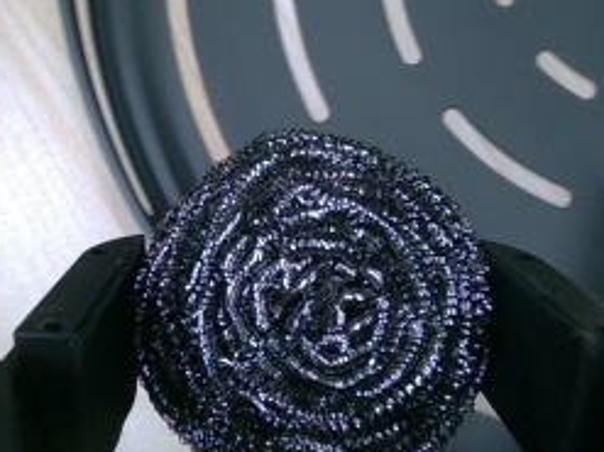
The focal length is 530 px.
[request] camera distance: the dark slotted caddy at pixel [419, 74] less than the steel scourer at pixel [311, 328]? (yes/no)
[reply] no
